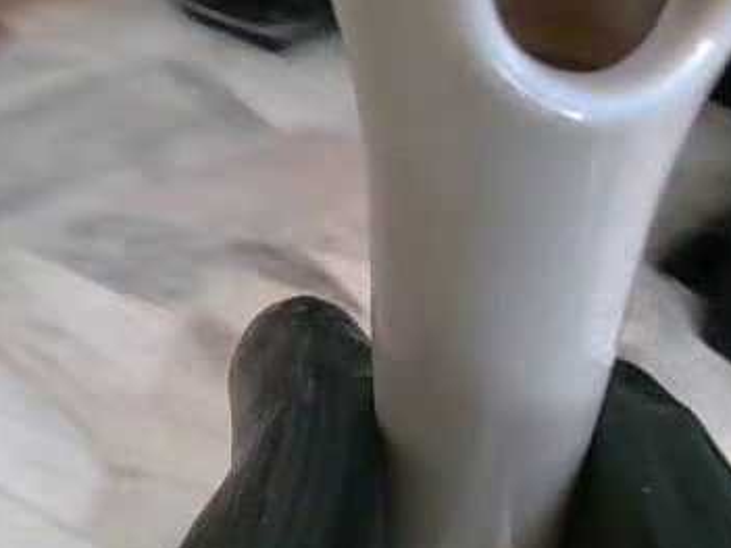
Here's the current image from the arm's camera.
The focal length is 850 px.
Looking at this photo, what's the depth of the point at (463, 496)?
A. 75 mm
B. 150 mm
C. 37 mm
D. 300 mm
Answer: A.
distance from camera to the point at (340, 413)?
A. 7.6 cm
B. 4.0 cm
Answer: A.
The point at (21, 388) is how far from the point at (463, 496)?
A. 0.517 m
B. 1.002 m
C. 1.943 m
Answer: B.
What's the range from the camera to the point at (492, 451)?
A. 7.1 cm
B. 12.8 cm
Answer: A.
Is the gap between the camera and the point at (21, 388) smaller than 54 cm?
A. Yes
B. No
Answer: B.
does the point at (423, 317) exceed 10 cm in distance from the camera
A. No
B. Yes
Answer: A.
